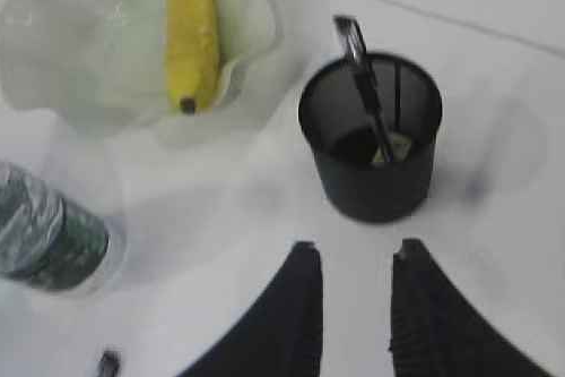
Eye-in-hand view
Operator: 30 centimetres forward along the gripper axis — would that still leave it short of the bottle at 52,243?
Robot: No
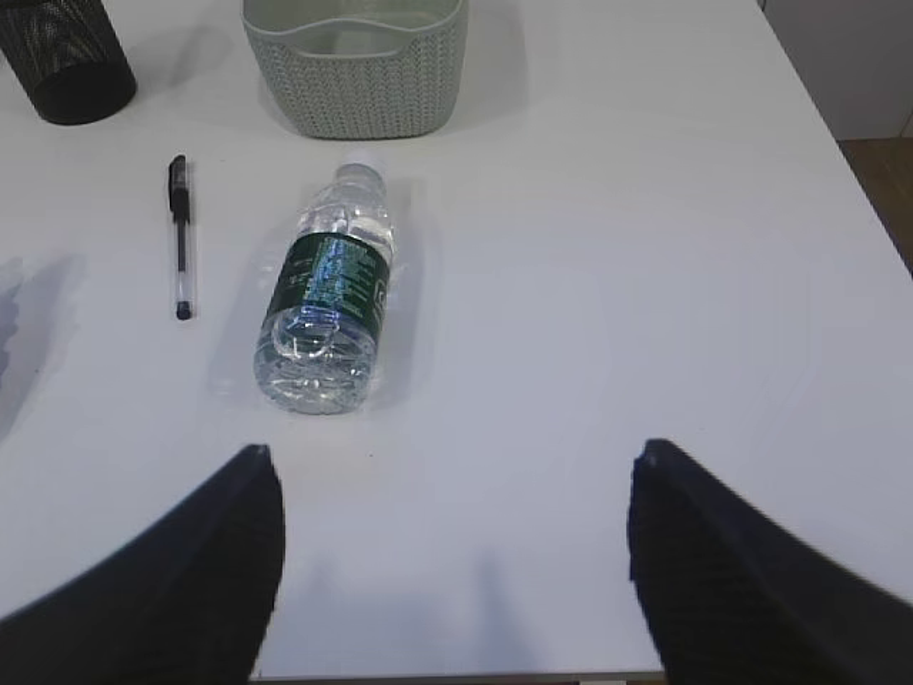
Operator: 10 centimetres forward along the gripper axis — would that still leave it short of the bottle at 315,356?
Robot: Yes
